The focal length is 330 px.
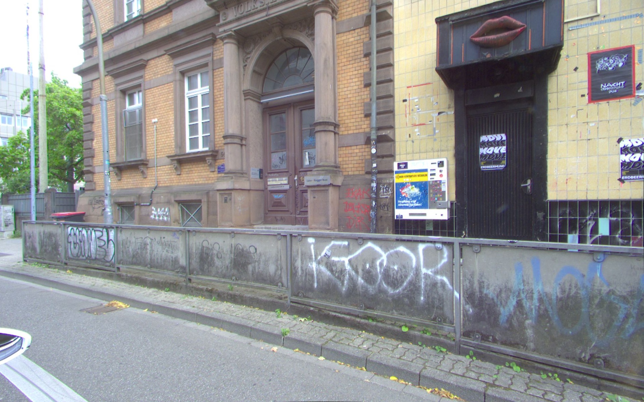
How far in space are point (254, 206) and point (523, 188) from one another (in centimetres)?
590

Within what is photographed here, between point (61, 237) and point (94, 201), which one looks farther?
point (94, 201)

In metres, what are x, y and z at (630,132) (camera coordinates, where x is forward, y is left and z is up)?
(4.82, -4.50, 1.05)

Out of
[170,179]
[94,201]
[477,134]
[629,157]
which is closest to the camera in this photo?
[629,157]

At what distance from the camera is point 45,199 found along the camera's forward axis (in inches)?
535

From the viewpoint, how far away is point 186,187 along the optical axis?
942 cm

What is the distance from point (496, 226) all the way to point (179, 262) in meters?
5.49

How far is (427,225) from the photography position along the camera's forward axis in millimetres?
6162

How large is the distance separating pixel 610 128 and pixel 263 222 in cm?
717

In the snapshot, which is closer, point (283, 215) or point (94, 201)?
point (283, 215)

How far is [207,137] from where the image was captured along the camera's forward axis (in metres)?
9.43

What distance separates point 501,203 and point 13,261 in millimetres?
11536

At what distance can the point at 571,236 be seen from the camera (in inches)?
201

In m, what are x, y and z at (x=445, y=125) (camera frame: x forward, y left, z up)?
(6.08, -2.28, 1.45)

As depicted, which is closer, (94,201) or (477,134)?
(477,134)

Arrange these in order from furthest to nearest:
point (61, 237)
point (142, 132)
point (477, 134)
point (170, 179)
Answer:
point (142, 132) > point (170, 179) > point (61, 237) > point (477, 134)

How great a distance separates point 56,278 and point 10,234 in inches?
452

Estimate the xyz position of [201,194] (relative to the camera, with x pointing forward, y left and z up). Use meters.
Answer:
(8.82, 3.23, 0.33)

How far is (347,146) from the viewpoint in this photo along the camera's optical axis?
23.1 ft

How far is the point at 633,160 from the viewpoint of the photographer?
483cm

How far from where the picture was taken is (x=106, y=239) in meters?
6.55

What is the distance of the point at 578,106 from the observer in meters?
5.12

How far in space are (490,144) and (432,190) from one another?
132 centimetres
